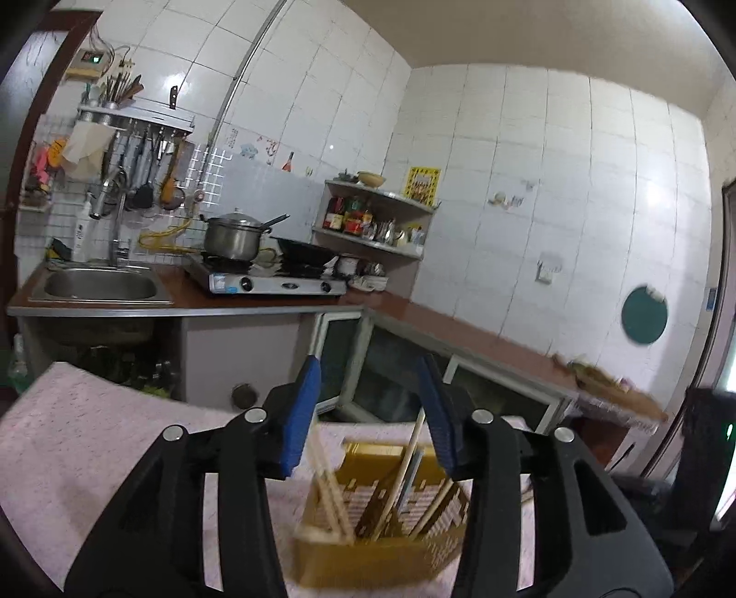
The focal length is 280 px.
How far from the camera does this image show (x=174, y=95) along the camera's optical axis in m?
0.814

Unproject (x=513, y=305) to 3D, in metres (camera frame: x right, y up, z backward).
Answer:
(0.879, -0.065, -1.554)

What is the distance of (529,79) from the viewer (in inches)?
53.51

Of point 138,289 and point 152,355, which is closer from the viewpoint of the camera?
point 138,289

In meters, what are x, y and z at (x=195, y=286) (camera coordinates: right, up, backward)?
(-0.654, 0.030, -0.936)

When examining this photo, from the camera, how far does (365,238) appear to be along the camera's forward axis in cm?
173.5

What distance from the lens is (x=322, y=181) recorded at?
1.722 m

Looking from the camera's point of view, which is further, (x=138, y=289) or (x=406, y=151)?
(x=406, y=151)

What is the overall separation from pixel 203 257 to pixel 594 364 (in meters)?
2.068

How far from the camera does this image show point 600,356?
1.202m

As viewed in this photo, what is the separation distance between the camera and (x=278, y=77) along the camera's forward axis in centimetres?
118.2

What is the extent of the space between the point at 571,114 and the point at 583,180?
49.9cm

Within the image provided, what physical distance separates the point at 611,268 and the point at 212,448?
182.8 cm

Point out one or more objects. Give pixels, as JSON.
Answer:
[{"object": "basket", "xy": [368, 552]}]

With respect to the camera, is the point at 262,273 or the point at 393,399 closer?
the point at 262,273

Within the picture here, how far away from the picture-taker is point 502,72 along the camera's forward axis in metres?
1.473

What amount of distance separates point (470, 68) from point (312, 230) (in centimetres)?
183.6

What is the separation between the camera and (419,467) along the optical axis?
0.745 ft
